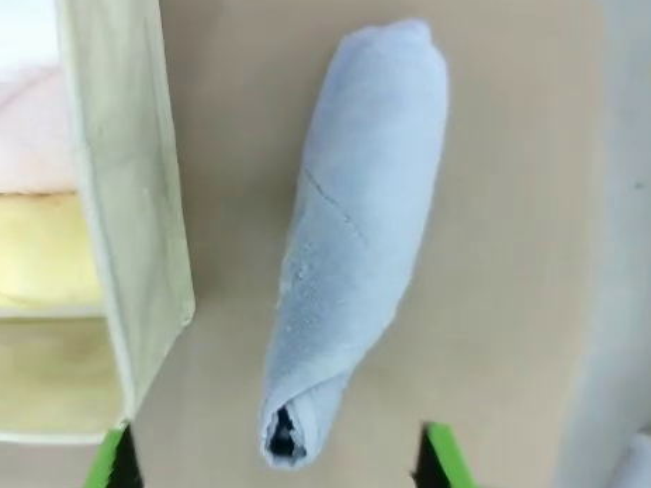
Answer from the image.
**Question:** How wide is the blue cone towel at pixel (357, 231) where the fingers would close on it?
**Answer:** 62 mm

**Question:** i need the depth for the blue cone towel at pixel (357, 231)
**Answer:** 218 mm

